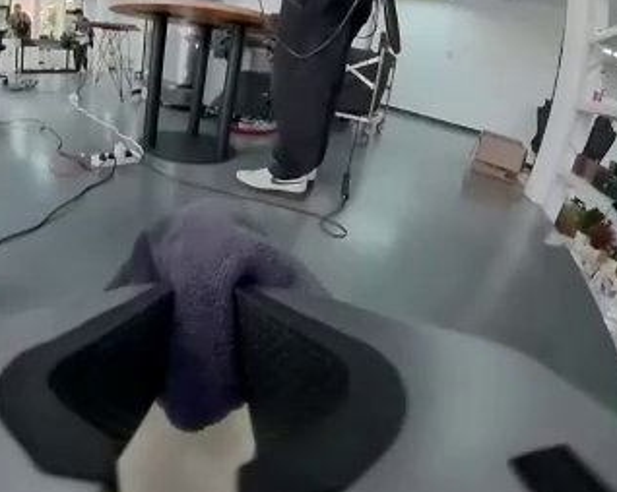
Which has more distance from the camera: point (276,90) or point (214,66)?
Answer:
point (214,66)
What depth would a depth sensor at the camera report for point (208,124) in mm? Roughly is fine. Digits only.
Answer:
1916
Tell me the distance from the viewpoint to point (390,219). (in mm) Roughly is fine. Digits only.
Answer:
1354
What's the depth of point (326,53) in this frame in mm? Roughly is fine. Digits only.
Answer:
924
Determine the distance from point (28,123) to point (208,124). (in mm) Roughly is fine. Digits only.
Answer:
1278
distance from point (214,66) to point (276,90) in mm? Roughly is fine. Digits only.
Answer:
1134
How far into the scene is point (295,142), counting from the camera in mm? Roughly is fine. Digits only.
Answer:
1102
